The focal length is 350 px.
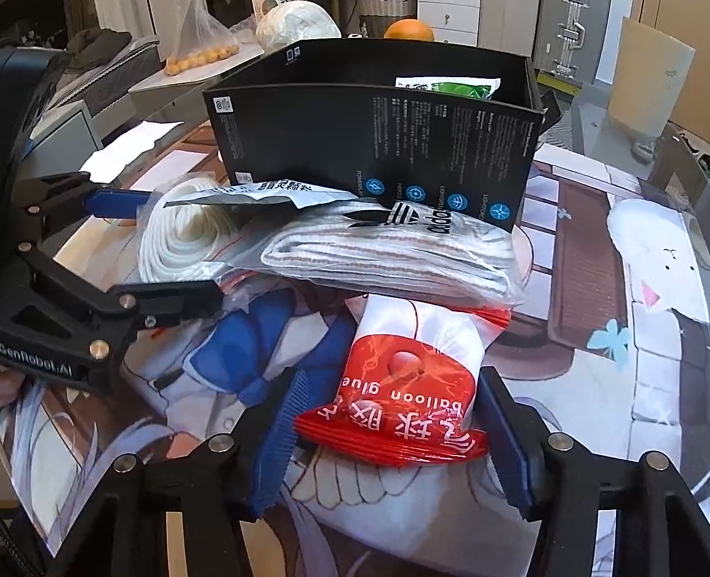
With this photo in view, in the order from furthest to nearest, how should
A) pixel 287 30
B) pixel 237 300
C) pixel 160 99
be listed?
pixel 160 99 → pixel 287 30 → pixel 237 300

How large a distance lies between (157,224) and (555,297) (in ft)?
0.706

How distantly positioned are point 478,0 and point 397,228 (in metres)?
1.912

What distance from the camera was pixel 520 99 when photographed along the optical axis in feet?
0.630

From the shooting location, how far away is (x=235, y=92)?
0.156m

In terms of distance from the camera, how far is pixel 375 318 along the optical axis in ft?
0.389

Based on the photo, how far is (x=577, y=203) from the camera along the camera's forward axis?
187 mm

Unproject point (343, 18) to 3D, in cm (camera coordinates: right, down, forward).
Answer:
(-13.3, -183.6, 185.2)

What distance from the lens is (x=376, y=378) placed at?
10.5 cm

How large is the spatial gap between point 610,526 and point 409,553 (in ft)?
0.251

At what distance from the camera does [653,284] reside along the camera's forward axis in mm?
142

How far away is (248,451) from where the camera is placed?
74 millimetres

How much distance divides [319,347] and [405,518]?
2.97 inches

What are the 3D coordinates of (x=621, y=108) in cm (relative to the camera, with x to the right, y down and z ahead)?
(27.4, -19.3, 24.9)

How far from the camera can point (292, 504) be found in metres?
0.104

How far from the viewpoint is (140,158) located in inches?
11.35

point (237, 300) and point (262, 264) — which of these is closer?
point (262, 264)

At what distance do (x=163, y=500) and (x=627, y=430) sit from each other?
161mm

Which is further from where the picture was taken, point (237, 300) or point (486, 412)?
point (237, 300)

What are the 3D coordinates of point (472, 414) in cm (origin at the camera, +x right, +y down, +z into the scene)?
(3.9, 4.2, 10.6)

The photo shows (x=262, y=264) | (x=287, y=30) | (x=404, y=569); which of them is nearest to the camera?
(x=404, y=569)

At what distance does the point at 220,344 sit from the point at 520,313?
5.31 inches

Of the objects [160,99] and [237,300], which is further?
[160,99]
